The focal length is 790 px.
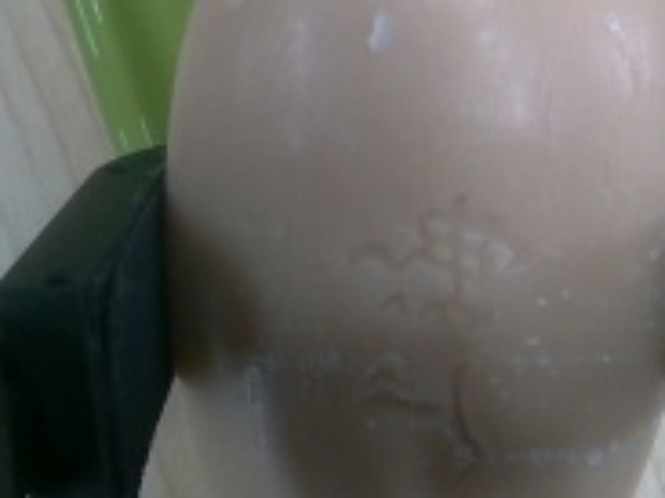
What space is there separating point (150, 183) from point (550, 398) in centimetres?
4.8

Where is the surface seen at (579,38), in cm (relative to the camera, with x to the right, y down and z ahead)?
(2.3, -2.0, 7.1)

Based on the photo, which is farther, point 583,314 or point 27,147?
point 27,147

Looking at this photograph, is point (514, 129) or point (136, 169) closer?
point (514, 129)

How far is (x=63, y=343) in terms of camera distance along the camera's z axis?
7.0 cm

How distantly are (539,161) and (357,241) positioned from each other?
1.9 cm

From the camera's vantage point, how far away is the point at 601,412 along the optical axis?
0.08 m

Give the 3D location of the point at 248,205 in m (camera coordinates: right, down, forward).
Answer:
(-0.008, -0.004, 0.077)

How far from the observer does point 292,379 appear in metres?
0.08

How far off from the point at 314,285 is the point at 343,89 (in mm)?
19

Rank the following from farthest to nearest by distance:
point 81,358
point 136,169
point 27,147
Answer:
point 27,147, point 136,169, point 81,358

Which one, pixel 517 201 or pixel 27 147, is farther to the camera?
pixel 27 147

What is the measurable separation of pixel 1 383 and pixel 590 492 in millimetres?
60

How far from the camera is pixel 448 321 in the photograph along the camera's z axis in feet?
0.25

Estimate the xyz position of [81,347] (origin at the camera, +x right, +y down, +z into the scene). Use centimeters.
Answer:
(-2.1, 0.8, 7.0)

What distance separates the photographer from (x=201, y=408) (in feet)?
0.30

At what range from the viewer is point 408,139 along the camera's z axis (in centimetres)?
7.1

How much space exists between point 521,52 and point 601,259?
22 mm

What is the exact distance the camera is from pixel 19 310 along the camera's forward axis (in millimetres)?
69

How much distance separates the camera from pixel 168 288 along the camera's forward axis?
90 mm

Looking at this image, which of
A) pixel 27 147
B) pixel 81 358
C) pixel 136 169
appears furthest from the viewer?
pixel 27 147

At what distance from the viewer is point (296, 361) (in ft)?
0.27
